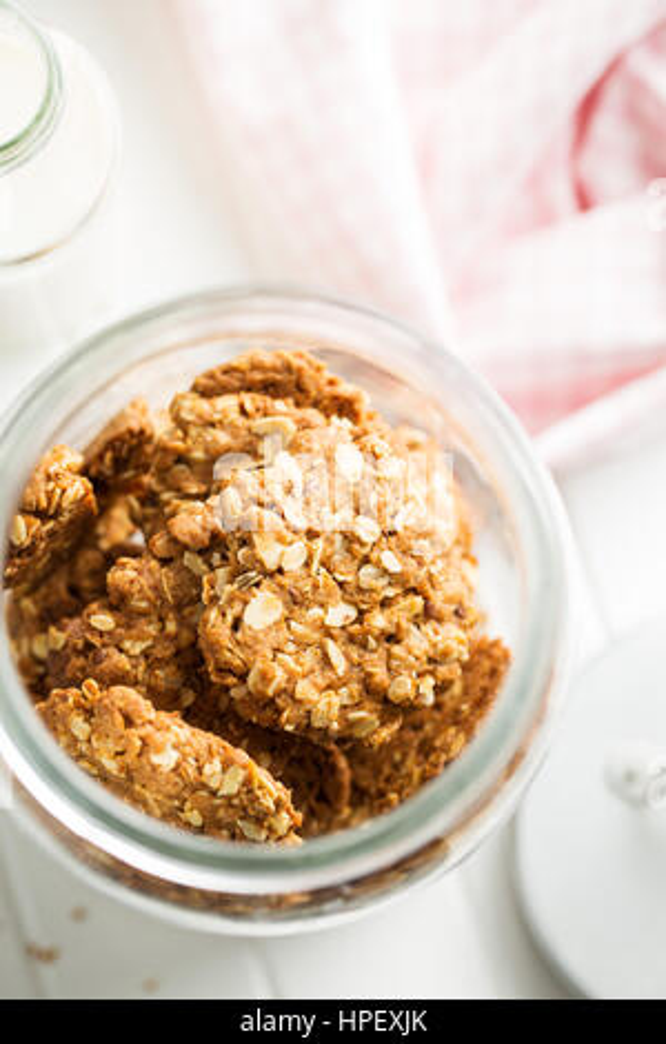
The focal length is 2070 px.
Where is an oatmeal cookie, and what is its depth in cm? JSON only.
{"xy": [169, 765], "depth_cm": 41.8}
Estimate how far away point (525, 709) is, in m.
0.423
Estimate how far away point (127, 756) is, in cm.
42.0
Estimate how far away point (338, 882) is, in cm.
42.3
